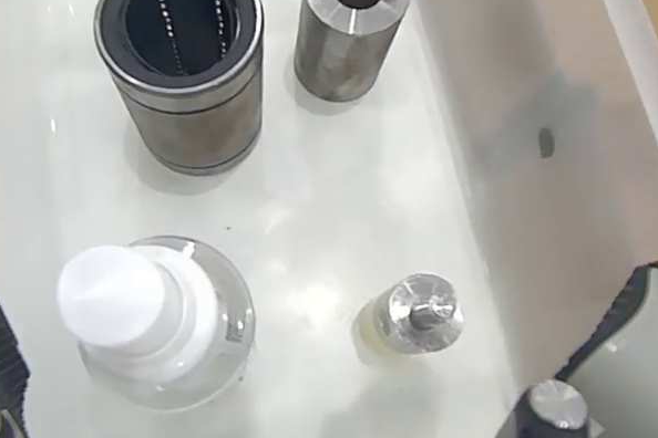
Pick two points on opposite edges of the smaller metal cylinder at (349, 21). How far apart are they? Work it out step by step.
Physical size ~ 3.6 cm
Edges: (299, 15), (397, 28)
Size in pixels = sqrt((397 - 299)**2 + (28 - 15)**2) = 99 px
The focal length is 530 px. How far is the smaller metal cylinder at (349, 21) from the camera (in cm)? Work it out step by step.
Distance from the camera = focal length * physical size / size in pixels = 530 * 3.6 / 99 = 19.3 cm
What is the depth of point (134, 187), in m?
0.223
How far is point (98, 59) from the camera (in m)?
0.234
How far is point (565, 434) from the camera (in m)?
0.078
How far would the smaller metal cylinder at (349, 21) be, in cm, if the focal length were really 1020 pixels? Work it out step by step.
Distance from the camera = focal length * physical size / size in pixels = 1020 * 3.6 / 99 = 37.1 cm
